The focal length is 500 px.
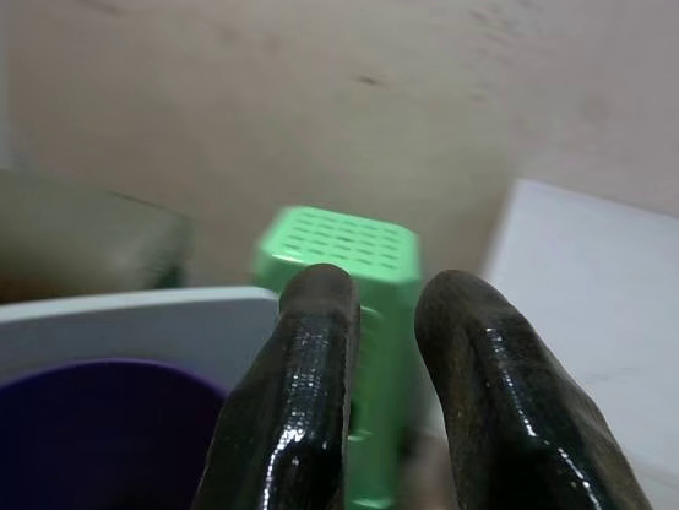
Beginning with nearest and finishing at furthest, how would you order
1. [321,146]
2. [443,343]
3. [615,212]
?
[443,343]
[615,212]
[321,146]

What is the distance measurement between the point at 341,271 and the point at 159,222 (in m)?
0.852

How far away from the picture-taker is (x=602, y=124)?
33.91 inches

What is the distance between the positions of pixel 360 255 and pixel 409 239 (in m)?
0.131

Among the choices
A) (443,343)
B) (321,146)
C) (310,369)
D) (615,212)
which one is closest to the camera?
(310,369)

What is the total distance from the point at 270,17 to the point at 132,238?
512 millimetres

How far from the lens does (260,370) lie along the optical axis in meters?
0.066

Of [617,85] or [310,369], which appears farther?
[617,85]

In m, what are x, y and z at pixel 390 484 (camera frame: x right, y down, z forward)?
(0.096, 0.429, 0.925)

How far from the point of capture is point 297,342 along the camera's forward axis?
0.222 feet

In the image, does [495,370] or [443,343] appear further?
[443,343]

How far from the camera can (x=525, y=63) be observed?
86.6 cm

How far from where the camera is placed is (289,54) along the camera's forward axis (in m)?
1.001

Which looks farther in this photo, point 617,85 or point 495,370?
point 617,85

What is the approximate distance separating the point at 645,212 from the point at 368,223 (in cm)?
49.0

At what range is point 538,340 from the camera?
71mm

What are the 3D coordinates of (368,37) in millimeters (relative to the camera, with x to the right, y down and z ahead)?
(55, -413, 933)

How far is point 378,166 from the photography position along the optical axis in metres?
1.010

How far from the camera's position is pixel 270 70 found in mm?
1029

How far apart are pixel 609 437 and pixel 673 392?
315 mm

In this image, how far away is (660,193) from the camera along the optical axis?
2.845ft

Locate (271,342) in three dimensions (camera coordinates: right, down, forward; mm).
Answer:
(-10, 12, 71)

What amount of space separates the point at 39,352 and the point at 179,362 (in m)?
0.130
